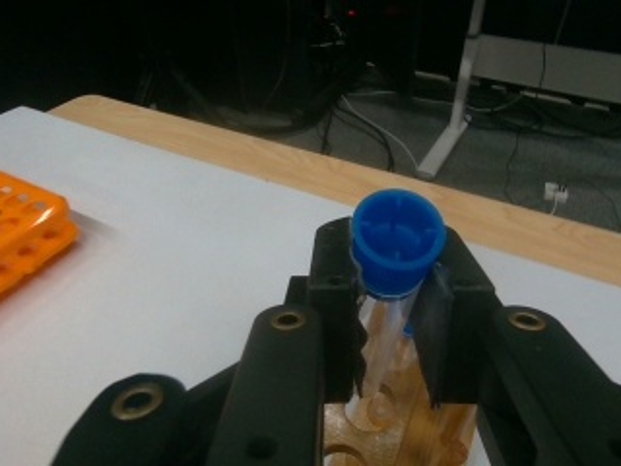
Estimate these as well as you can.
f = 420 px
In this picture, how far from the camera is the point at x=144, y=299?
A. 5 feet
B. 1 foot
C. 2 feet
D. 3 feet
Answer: B. 1 foot
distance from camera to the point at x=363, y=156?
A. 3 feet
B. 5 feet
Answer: B. 5 feet
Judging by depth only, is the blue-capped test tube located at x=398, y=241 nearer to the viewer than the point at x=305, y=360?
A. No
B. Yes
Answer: A. No
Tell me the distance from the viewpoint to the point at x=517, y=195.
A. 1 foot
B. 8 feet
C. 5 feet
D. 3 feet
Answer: C. 5 feet
